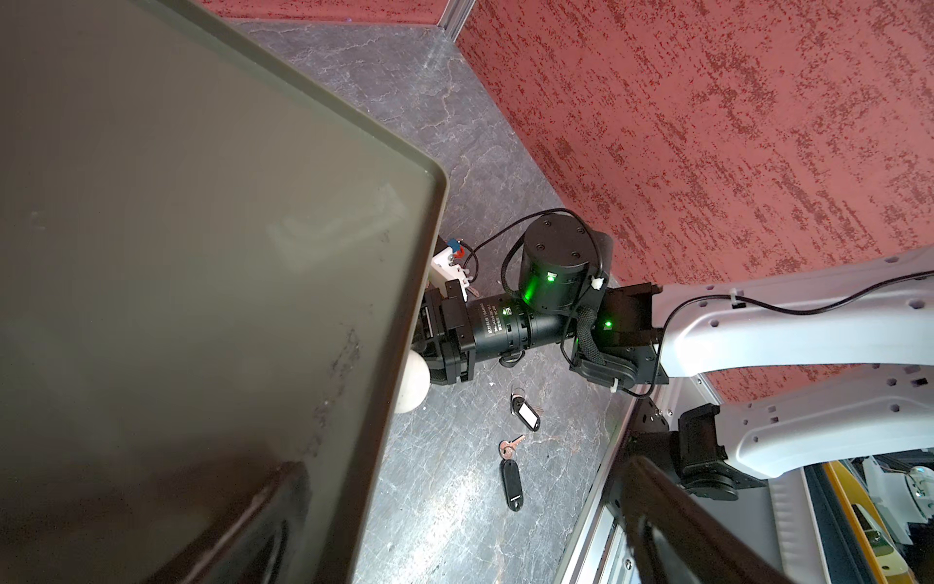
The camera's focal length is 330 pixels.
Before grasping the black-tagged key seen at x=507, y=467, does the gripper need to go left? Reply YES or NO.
NO

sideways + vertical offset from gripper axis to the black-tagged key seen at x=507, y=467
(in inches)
2 in right, 10 in down

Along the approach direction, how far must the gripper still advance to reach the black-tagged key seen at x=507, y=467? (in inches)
~7 in

